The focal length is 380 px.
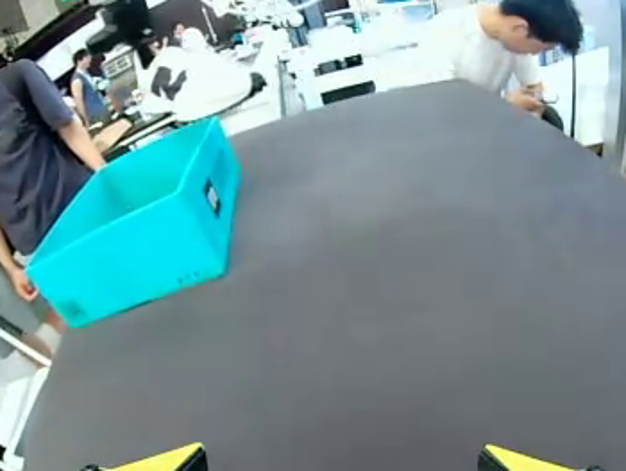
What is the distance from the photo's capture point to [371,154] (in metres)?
0.691

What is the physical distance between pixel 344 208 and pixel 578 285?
34.0cm

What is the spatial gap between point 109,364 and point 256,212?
13.14 inches

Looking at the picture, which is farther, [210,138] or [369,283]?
[210,138]

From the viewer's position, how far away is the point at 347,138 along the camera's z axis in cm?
78.5

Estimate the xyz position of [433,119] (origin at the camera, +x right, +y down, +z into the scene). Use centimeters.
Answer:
(25.2, -26.0, 76.7)

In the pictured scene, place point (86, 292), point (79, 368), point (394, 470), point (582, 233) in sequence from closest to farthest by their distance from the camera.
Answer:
1. point (394, 470)
2. point (582, 233)
3. point (79, 368)
4. point (86, 292)

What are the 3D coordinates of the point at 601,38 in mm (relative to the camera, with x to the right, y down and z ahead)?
(1739, -1384, 1645)

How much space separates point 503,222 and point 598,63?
2.055 metres

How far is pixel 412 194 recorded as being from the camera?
0.546 metres

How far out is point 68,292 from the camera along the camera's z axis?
49.0 centimetres

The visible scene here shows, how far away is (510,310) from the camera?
334 millimetres

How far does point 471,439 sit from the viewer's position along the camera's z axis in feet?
0.807

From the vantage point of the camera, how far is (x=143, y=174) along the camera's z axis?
2.575 feet

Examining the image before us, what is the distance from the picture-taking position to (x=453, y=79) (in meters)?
0.997

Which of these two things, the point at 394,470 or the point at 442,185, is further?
the point at 442,185

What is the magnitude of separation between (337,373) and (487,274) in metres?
0.195

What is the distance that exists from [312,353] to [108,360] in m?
0.299

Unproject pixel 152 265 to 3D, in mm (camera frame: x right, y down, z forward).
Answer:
(-220, 34, 488)

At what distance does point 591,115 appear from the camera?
1.561 metres

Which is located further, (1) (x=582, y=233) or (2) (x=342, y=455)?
(1) (x=582, y=233)

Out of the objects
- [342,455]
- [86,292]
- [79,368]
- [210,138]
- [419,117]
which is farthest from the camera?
[419,117]

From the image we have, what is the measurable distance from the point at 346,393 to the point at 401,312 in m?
0.105
